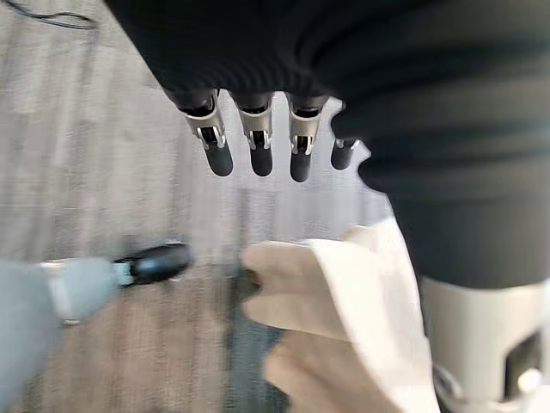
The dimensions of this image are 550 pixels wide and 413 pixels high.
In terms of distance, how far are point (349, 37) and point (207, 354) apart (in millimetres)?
610

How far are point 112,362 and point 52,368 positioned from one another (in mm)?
94

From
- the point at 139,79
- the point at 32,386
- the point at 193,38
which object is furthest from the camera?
the point at 139,79

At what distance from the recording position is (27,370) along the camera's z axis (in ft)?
0.722

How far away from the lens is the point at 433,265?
6.2 cm

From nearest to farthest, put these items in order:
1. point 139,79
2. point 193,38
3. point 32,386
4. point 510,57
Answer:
point 510,57
point 193,38
point 32,386
point 139,79

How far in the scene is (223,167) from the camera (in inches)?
6.44

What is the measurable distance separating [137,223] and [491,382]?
585 mm

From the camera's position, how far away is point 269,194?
62.8 cm

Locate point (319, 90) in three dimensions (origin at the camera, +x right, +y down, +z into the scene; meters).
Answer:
(0.011, -0.037, 0.079)

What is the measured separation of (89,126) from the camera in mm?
529

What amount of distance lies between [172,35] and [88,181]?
1.884 ft

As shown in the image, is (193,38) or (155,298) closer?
(193,38)

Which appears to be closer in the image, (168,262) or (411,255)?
(411,255)

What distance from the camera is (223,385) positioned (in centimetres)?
54.0

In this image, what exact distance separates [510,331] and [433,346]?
1.8cm

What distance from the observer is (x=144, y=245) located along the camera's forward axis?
0.531 meters

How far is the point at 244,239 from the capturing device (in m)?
0.595

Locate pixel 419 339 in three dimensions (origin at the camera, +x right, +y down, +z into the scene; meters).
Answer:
(0.118, 0.107, 0.223)

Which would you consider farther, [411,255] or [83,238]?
[83,238]

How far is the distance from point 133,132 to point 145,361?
1.525 ft

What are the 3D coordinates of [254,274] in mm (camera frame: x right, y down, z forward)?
(-63, 135, 589)

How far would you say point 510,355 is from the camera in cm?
5.6
